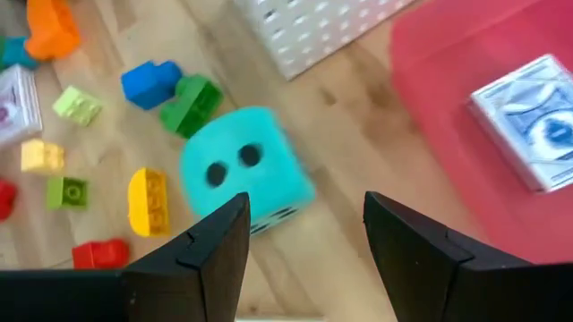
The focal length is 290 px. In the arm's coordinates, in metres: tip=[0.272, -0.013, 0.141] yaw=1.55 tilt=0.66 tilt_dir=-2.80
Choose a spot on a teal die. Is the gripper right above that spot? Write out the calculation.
Teal die: pixel (237, 156)
Spot straight below the gripper: (345, 225)
Gap right in the image ~ -0.065 m
Gap up in the image ~ 0.044 m
Image right, in the arm's axes = (cos(yaw), sin(yaw)) = (cos(1.55), sin(1.55)) = (0.021, 1.000)
Image up, in the arm's axes = (-sin(yaw), cos(yaw)) = (-1.000, 0.021)
Move = gap right * image right + gap up * image up = -0.065 * (0.021, 1.000) + 0.044 * (-1.000, 0.021) = (-0.045, -0.064) m
Target = tip + move = (0.272, -0.013) + (-0.045, -0.064) = (0.227, -0.077) m
Distance to move = sqrt((-0.045)**2 + (-0.064)**2) = 0.078 m
Lined up (within 0.02 m)? 0.078 >= 0.02, so no
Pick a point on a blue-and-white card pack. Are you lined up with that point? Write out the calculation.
Blue-and-white card pack: pixel (522, 110)
Spot straight below the gripper: (345, 225)
Gap right in the image ~ 0.140 m
Gap up in the image ~ 0.085 m
Image right, in the arm's axes = (cos(yaw), sin(yaw)) = (cos(1.55), sin(1.55)) = (0.021, 1.000)
Image up, in the arm's axes = (-sin(yaw), cos(yaw)) = (-1.000, 0.021)
Move = gap right * image right + gap up * image up = 0.140 * (0.021, 1.000) + 0.085 * (-1.000, 0.021) = (-0.082, 0.142) m
Target = tip + move = (0.272, -0.013) + (-0.082, 0.142) = (0.190, 0.129) m
Distance to move = sqrt((-0.082)**2 + 0.142**2) = 0.164 m
Lined up (within 0.02 m)? 0.164 >= 0.02, so no
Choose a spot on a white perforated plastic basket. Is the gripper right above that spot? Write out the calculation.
White perforated plastic basket: pixel (305, 28)
Spot straight below the gripper: (345, 225)
Gap right in the image ~ -0.019 m
Gap up in the image ~ 0.155 m
Image right, in the arm's axes = (cos(yaw), sin(yaw)) = (cos(1.55), sin(1.55)) = (0.021, 1.000)
Image up, in the arm's axes = (-sin(yaw), cos(yaw)) = (-1.000, 0.021)
Move = gap right * image right + gap up * image up = -0.019 * (0.021, 1.000) + 0.155 * (-1.000, 0.021) = (-0.155, -0.016) m
Target = tip + move = (0.272, -0.013) + (-0.155, -0.016) = (0.117, -0.029) m
Distance to move = sqrt((-0.155)**2 + (-0.016)**2) = 0.156 m
Lined up (within 0.02 m)? 0.156 >= 0.02, so no
